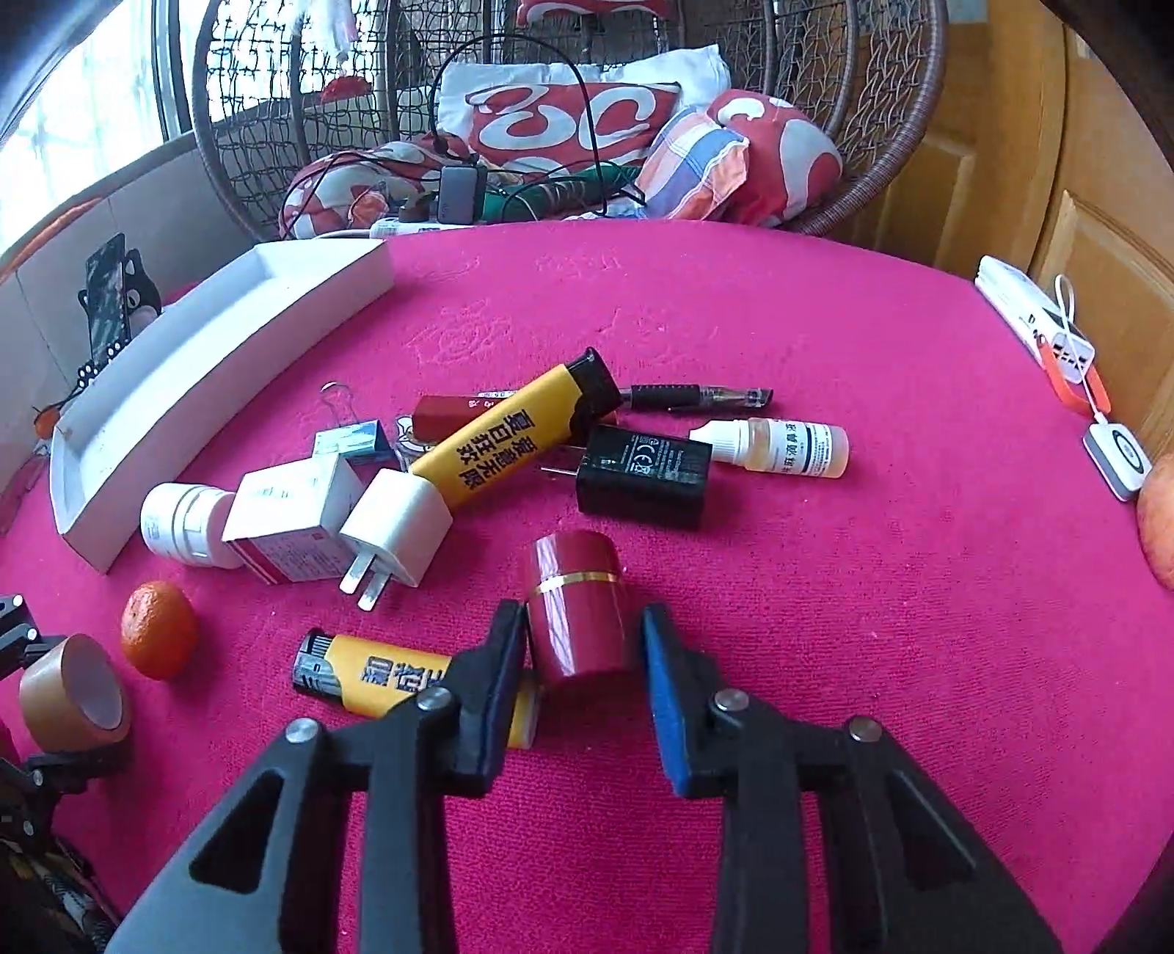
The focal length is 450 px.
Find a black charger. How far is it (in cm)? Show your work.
Location: (646, 478)
Edge pixels: (618, 518), (632, 430)
Apparent size = sqrt((632 - 618)^2 + (518 - 430)^2) = 89 px
True size ≈ 3.0 cm
Depth = focal length * true size / apparent size = 450 * 3.0 / 89 = 15.2 cm
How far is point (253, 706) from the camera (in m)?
0.12
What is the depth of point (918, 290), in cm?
26.9
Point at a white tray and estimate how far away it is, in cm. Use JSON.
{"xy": [266, 323], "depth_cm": 21.0}
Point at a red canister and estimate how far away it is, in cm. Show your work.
Location: (572, 577)
Edge pixels: (529, 615), (626, 595)
Apparent size = sqrt((626 - 529)^2 + (615 - 595)^2) = 99 px
True size ≈ 2.6 cm
Depth = focal length * true size / apparent size = 450 * 2.6 / 99 = 11.8 cm
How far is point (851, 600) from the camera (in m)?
0.13
